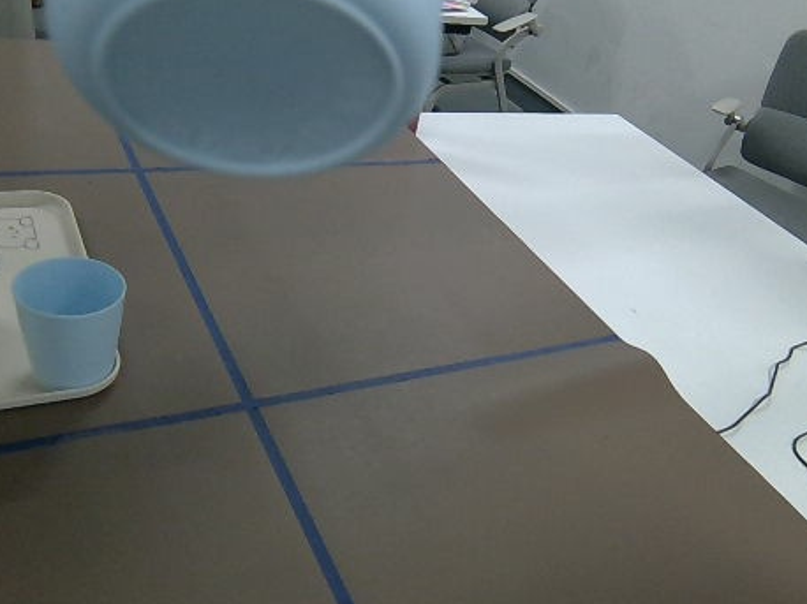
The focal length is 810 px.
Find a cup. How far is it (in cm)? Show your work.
Position in the image: (69, 296)
Opposite edges: (69, 257), (69, 388)
Apparent span = 388 - 257 = 131 px
Real span ≈ 9.9 cm
Distance = focal length × real span / apparent span = 810 × 9.9 / 131 = 61.2 cm
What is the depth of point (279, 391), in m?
0.677
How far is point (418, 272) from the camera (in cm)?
87.5
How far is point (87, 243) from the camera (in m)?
0.787
